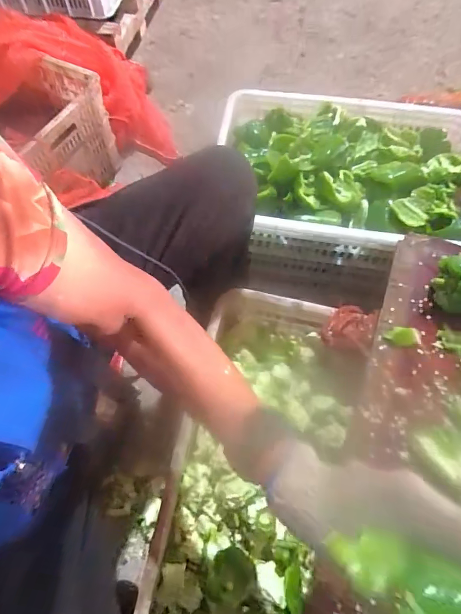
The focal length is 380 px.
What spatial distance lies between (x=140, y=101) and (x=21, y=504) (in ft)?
3.451

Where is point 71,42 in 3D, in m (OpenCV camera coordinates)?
(-0.425, -0.706, 0.916)

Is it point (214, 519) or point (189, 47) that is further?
point (189, 47)

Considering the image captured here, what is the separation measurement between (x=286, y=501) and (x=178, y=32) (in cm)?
153.3

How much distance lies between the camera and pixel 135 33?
120.6 centimetres

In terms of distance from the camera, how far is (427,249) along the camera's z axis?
1.848ft

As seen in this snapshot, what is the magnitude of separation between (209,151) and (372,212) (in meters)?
0.391

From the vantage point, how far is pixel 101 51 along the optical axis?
3.179ft

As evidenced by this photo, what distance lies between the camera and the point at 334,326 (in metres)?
0.583

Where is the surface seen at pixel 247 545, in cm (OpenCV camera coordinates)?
(2.0, 31.0, 53.2)

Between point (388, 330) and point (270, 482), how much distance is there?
0.961 feet

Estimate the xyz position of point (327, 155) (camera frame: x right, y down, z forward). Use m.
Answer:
(0.196, -0.311, 0.754)

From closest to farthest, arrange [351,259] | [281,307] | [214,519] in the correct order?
1. [214,519]
2. [281,307]
3. [351,259]

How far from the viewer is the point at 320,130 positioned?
0.808 metres

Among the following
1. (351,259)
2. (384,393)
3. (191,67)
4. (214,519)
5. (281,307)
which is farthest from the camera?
(191,67)

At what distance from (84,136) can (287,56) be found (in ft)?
2.714

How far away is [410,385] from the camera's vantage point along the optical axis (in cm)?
49.3

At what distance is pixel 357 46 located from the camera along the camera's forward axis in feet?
4.430

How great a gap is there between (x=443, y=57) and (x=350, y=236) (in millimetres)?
1178

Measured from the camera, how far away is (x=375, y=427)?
471 millimetres

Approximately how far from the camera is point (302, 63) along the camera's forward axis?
129.6 centimetres

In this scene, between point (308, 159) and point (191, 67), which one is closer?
point (308, 159)
